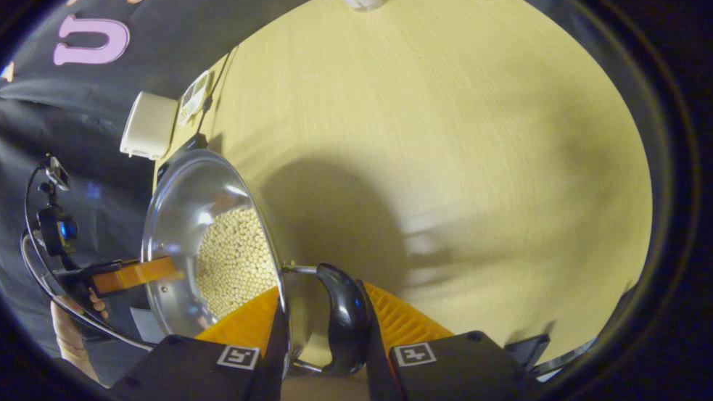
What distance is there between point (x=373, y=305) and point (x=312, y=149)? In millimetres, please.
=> 231 millimetres
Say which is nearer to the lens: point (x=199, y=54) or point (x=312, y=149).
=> point (x=312, y=149)
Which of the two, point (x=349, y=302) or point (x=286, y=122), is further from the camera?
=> point (x=286, y=122)
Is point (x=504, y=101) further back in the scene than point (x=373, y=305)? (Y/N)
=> Y
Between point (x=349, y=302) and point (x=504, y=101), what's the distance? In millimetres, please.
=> 248 millimetres
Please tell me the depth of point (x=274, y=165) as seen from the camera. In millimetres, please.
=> 315 millimetres
